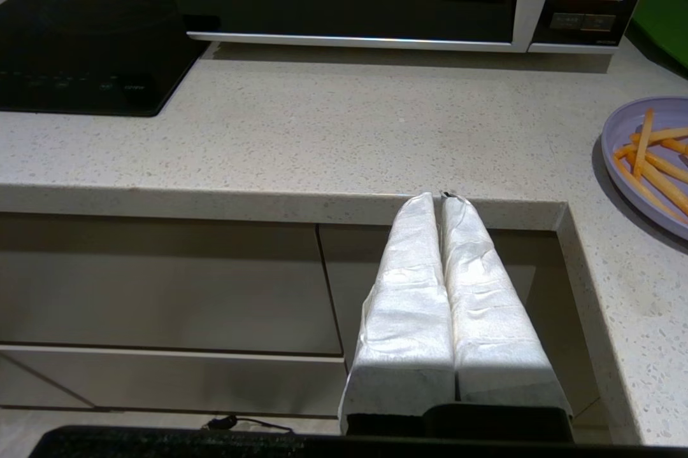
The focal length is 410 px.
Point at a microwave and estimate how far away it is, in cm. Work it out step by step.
Pixel: (501, 26)
Edges: (186, 26), (626, 26)
Size in pixels = 626 − 186 = 440 px
Actual size ≈ 48.1 cm
Distance = focal length × actual size ÷ size in pixels = 410 × 48.1 ÷ 440 = 44.8 cm
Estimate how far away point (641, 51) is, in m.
0.50
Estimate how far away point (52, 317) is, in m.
0.58
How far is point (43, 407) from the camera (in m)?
0.93
